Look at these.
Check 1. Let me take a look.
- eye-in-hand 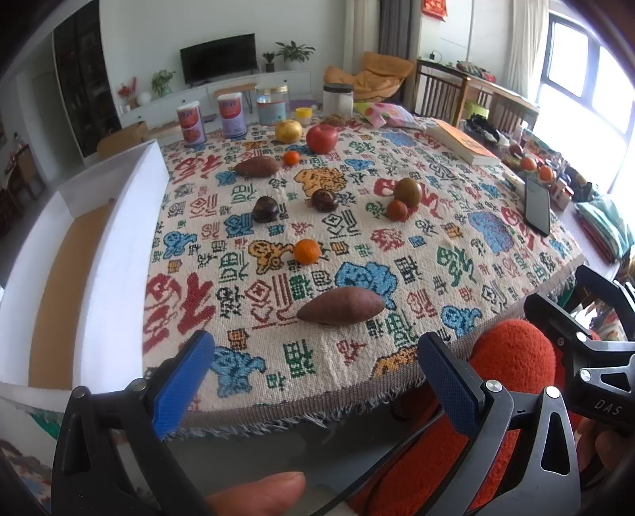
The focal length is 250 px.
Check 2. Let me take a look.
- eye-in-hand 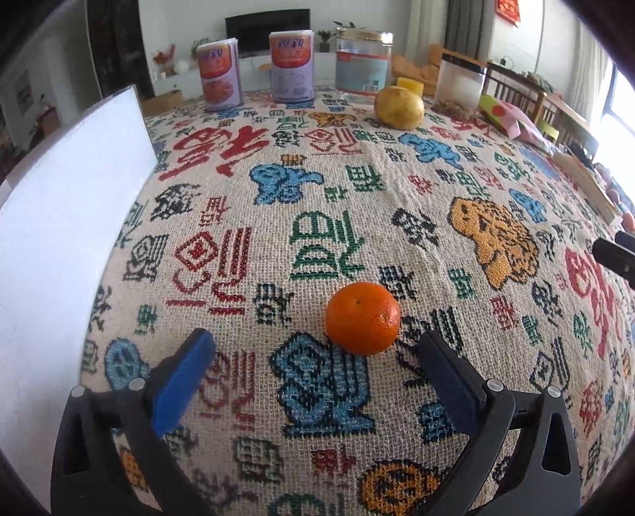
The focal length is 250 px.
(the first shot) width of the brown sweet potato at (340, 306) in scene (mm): 38
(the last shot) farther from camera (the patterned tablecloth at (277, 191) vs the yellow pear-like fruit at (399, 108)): yellow pear-like fruit
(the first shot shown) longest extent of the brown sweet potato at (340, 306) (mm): 90
